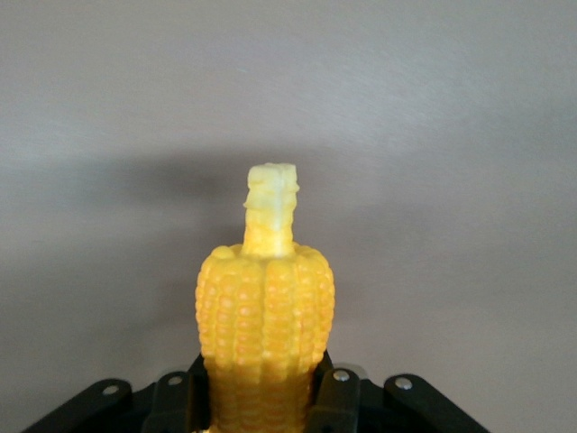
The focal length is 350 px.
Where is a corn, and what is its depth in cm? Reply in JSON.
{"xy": [265, 289], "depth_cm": 11.1}
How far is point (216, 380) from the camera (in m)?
0.12
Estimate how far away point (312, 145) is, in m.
0.20
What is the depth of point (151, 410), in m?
0.10
